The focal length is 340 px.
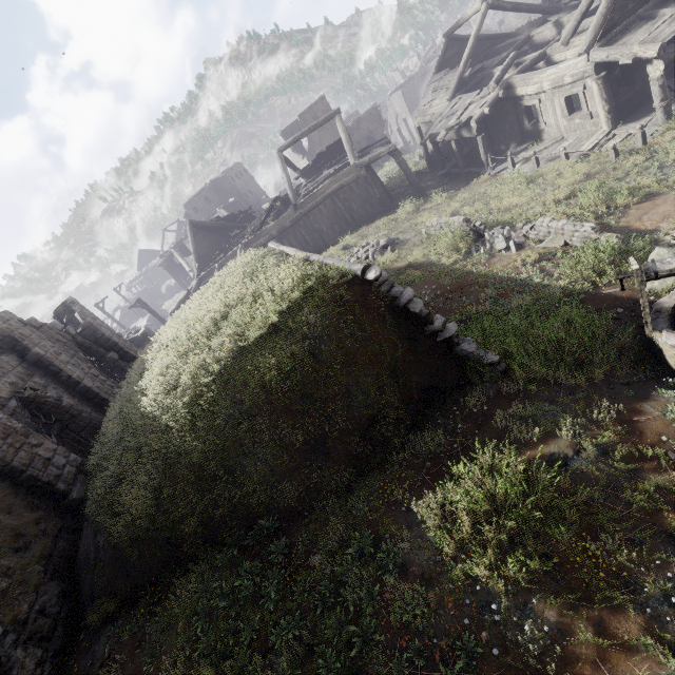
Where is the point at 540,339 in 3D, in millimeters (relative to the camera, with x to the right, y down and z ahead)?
(3668, 29, 6098)

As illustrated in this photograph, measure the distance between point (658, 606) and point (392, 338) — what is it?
4251 mm

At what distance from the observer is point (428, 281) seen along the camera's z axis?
1099 cm

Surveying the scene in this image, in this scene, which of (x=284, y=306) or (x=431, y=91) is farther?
(x=431, y=91)

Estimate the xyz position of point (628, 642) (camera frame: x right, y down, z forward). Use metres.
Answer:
(2.68, 2.81, 3.11)

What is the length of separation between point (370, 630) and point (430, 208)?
18860 mm

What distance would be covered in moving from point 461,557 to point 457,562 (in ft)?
0.27

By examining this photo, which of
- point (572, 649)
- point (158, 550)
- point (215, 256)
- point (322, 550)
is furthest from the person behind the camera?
point (215, 256)

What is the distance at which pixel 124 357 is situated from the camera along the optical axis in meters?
16.3

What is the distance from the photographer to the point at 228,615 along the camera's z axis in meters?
4.61

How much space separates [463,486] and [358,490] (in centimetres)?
162

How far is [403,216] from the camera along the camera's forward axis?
19344 mm

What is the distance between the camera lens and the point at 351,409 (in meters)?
5.86

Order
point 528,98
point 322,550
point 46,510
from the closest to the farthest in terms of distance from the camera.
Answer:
1. point 322,550
2. point 46,510
3. point 528,98

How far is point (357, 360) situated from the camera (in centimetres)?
592

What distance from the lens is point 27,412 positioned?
9367 mm

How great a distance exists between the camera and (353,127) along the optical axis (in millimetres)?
43125

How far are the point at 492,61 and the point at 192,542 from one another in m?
29.9

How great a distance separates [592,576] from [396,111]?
63.5 m

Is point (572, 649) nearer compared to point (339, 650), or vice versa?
point (572, 649)

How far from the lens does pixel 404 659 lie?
357cm

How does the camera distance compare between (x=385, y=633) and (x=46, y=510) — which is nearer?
(x=385, y=633)

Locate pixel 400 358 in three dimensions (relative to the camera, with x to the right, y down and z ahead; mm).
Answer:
(1126, 369, 6055)
